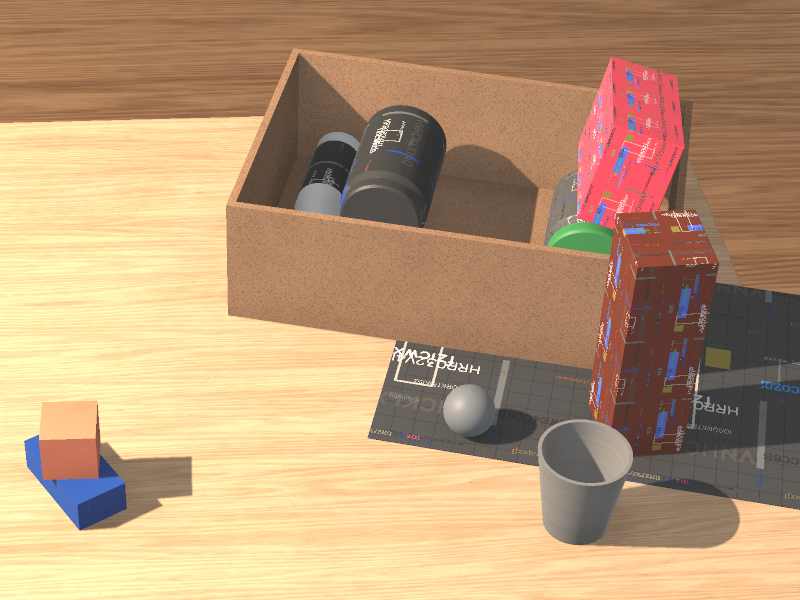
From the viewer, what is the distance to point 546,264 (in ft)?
4.941

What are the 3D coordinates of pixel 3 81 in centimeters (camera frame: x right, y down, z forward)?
(-71.0, -39.1, 324.9)

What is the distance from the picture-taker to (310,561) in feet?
4.530

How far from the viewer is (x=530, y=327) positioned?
5.087 feet

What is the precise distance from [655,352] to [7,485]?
0.519 m

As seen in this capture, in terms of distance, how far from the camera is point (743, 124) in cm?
325.2

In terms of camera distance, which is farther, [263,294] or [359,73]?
[359,73]

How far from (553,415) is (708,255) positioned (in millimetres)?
224

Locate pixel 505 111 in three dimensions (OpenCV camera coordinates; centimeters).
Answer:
(10.0, -17.9, 172.1)

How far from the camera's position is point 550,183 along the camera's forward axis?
1.763 metres

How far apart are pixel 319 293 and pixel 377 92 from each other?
25.8 cm

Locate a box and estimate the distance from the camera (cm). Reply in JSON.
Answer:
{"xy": [652, 328], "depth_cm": 139.8}

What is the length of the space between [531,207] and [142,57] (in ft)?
5.698

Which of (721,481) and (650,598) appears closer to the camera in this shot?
(650,598)

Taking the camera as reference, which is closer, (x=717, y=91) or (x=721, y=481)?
(x=721, y=481)

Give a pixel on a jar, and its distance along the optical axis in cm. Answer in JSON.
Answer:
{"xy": [395, 168], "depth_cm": 160.1}

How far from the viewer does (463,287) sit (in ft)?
5.041

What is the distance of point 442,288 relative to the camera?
154.1 cm

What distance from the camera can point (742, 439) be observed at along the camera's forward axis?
150.8 cm
